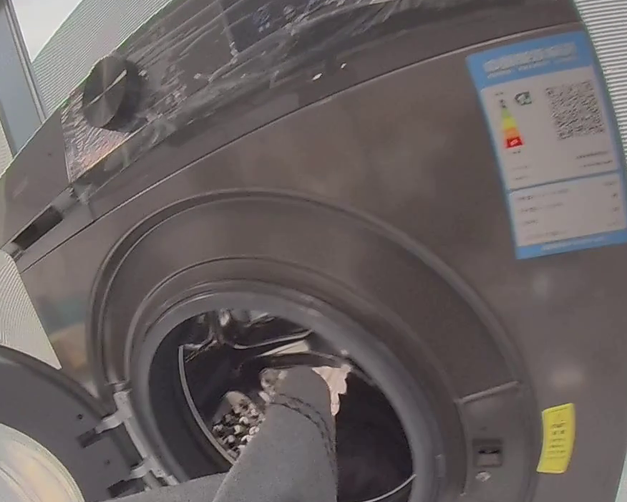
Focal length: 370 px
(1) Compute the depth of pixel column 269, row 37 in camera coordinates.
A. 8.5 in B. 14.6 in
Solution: A. 8.5 in
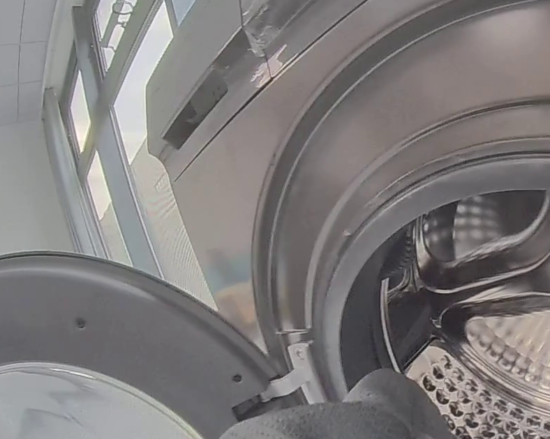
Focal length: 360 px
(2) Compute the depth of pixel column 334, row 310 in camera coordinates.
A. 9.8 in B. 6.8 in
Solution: A. 9.8 in
